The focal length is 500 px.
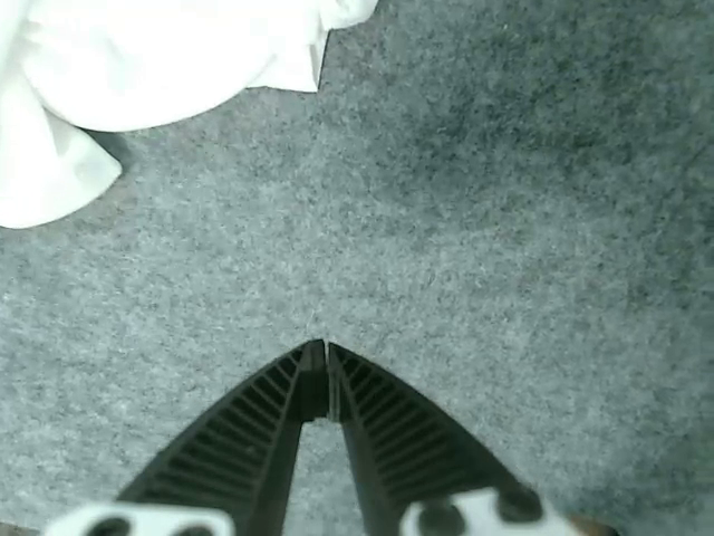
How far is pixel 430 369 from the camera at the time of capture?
0.207m

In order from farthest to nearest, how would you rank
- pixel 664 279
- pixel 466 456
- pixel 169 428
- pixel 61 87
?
pixel 169 428, pixel 664 279, pixel 61 87, pixel 466 456

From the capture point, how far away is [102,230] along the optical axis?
189 mm

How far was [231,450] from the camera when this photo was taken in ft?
0.306

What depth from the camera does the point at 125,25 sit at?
147 millimetres

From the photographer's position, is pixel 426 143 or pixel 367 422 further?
pixel 426 143

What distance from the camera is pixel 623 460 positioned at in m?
0.217

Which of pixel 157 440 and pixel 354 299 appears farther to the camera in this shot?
pixel 157 440

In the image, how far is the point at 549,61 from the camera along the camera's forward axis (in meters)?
0.166

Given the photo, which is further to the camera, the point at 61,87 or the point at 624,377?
the point at 624,377

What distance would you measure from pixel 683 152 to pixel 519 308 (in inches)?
3.08

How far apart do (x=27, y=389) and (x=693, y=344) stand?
0.276 meters

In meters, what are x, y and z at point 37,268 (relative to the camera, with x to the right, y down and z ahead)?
(-0.123, -0.001, 0.195)

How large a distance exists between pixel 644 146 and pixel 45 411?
0.260 metres

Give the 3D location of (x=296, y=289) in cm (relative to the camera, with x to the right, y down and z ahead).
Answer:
(-2.3, 0.8, 19.6)

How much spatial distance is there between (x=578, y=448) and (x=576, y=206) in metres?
0.105

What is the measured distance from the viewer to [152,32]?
148 millimetres

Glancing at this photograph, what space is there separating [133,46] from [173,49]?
0.012 metres

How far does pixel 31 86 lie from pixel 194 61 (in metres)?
0.051

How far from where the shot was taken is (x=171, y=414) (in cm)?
21.8

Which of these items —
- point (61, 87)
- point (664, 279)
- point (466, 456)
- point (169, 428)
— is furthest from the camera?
point (169, 428)

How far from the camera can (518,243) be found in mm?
188

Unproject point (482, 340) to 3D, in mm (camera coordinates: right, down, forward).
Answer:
(51, 28, 202)
